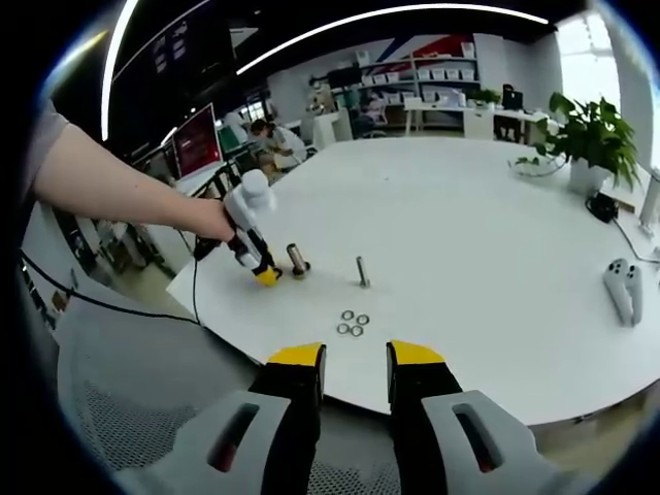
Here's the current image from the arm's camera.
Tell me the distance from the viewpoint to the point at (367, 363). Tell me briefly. Around 24.7 centimetres.
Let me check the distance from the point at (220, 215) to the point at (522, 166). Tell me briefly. Looks like 93.5 centimetres.
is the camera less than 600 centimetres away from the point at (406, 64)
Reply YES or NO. YES
